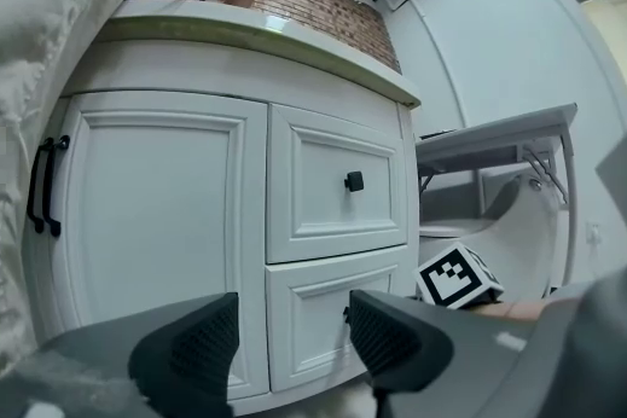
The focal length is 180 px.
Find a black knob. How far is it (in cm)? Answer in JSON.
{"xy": [354, 181], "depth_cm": 26.5}
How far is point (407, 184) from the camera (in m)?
0.335
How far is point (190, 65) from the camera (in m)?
0.196
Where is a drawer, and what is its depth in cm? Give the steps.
Pixel: (317, 218)
Edges: (337, 118), (337, 254)
Apparent size = 254 - 118 = 136 px
Actual size: about 21.0 cm
Distance = focal length * actual size / apparent size = 180 * 21.0 / 136 = 27.8 cm
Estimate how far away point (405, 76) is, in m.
1.062
